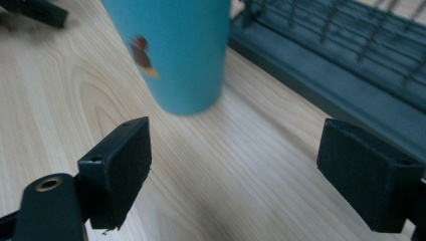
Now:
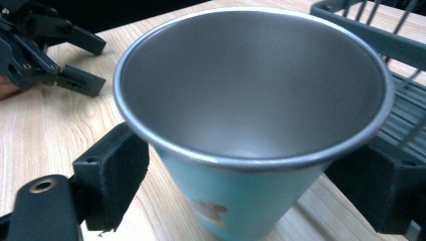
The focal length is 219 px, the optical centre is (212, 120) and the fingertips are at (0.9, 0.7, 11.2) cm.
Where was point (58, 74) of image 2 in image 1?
[22, 2]
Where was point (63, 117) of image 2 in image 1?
[32, 46]
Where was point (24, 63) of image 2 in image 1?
out of view
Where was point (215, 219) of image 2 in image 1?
[148, 66]
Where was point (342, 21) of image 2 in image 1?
out of view
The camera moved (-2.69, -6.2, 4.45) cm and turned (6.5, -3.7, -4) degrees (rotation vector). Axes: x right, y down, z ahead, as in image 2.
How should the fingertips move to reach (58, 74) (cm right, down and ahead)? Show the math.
Same point in image 1: (22, 2)
Lens distortion: small
Without the rotation = (22, 2) rotated by (-6.5, 3.7, 4) degrees = (61, 26)
Parallax in y = 26 - 74 = -48 px
Pixels from centre = 26 - 120 = -94 px
Depth = (focal length * move down - pixels from centre * move ahead) / parallax = (219 * (-6.2) - (-94) * 4.45) / (-48) = (-1357.8 - (-418.3)) / (-48) = -939.5 / (-48) = 19.6 cm
Right of the camera = (x - centre x) * depth / focal length = (58 - 212) * 19.6 / 219 = -13.8 cm
Down from the camera = (y - centre y) * depth / focal length = (74 - 120) * 19.6 / 219 = -4.1 cm
Offset = (right, down, depth) - fingertips = (-13.8, -4.1, 19.6) - (0.9, 0.7, 11.2) = (-14.7, -4.8, 8.4) cm
Between the fingers? no
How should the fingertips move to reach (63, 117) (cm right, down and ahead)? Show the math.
Same point in image 1: (32, 46)
Lens distortion: small
Without the rotation = (32, 46) rotated by (-6.5, 3.7, 4) degrees = (64, 65)
Parallax in y = 65 - 117 = -52 px
Pixels from centre = 65 - 120 = -55 px
Depth = (focal length * move down - pixels from centre * move ahead) / parallax = (219 * (-6.2) - (-55) * 4.45) / (-52) = (-1357.8 - (-244.75)) / (-52) = -1113.05 / (-52) = 21.4 cm
Right of the camera = (x - centre x) * depth / focal length = (63 - 212) * 21.4 / 219 = -14.6 cm
Down from the camera = (y - centre y) * depth / focal length = (117 - 120) * 21.4 / 219 = -0.3 cm
Offset = (right, down, depth) - fingertips = (-14.6, -0.3, 21.4) - (0.9, 0.7, 11.2) = (-15.5, -1.0, 10.2) cm
Between the fingers? no
